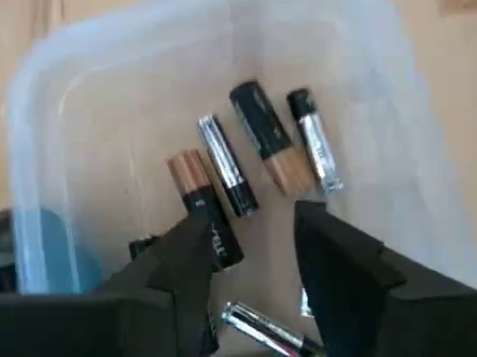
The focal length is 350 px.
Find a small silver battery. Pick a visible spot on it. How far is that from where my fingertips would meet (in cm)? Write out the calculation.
Where the fingertips would meet: pixel (253, 222), depth ≈ 10.9 cm
Small silver battery: pixel (304, 110), depth ≈ 14.6 cm
Forward = object depth - fingertip depth = 14.6 - 10.9 = 3.7 cm
Right of the fingertips ≈ 2.5 cm
Down from the fingertips ≈ -4.1 cm
Distance = √(forward² + right² + down²) = √(3.7² + 2.5² + (-4.1)²) = 6.1 cm
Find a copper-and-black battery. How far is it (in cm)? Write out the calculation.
Pixel: (186, 169)
Edges: (180, 153), (230, 266)
Size in pixels = √((230 - 180)² + (266 - 153)²) = 124 px
True size ≈ 5.1 cm
Depth = focal length · true size / size in pixels = 350 · 5.1 / 124 = 14.4 cm
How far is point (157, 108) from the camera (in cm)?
16.1
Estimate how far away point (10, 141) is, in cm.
17.0
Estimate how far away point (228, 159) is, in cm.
14.7
